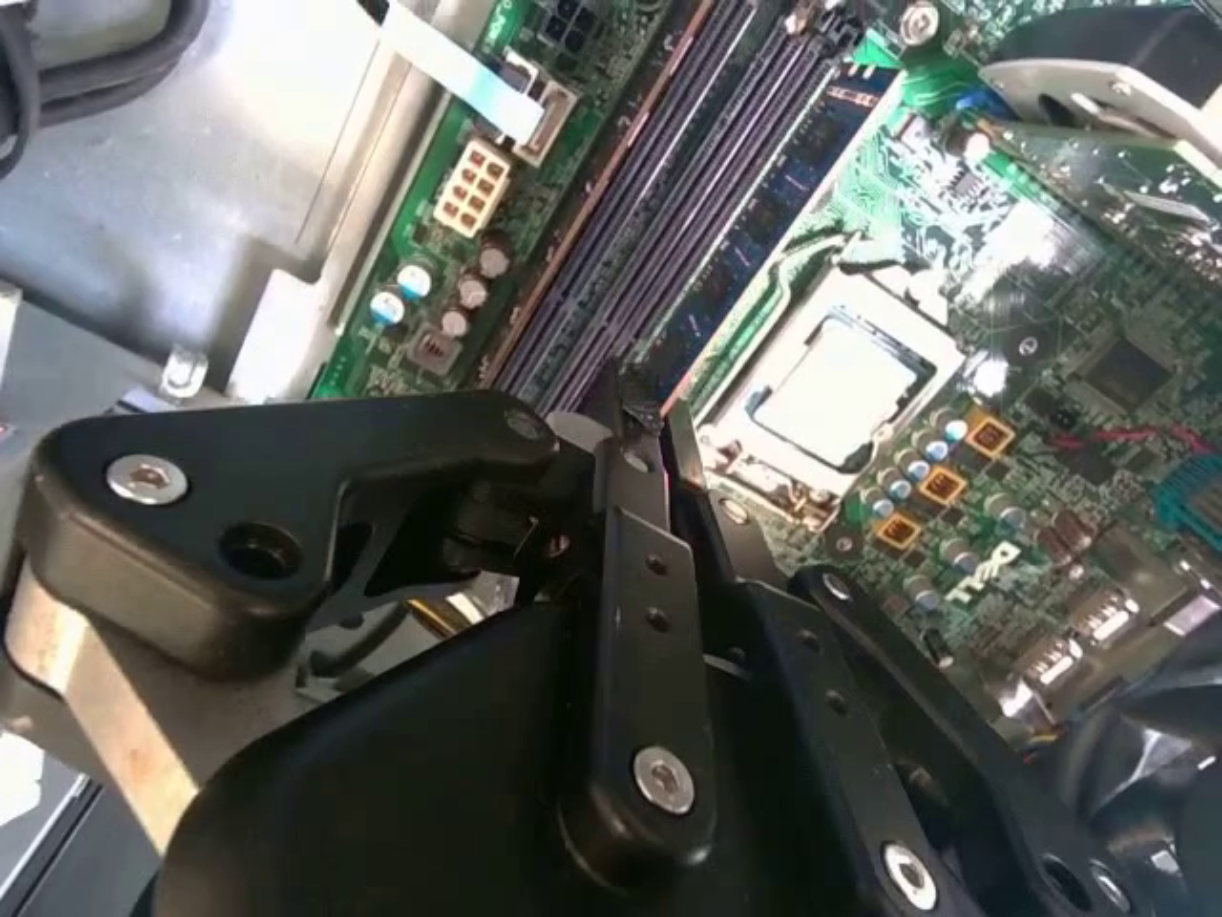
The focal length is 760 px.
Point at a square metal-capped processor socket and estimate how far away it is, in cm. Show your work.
Position in the image: (842, 373)
Opposite edges: (761, 461), (905, 305)
Apparent size = √((905 - 761)² + (461 - 305)²) = 212 px
Physical size ≈ 5.5 cm
Depth = focal length · physical size / apparent size = 760 · 5.5 / 212 = 19.7 cm
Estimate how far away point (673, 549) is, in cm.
10.0
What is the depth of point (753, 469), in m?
0.213
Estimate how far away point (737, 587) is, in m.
0.102
